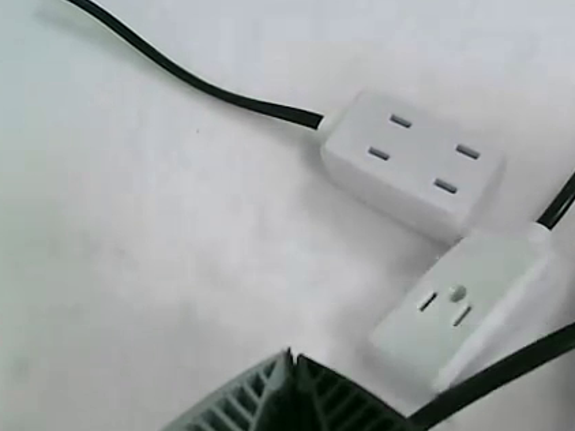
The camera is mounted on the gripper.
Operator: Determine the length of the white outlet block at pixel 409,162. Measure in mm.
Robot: I'd put the white outlet block at pixel 409,162 at 46 millimetres.
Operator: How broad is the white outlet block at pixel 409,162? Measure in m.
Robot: The white outlet block at pixel 409,162: about 0.027 metres.
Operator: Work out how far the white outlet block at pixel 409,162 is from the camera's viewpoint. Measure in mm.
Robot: 155 millimetres, roughly.
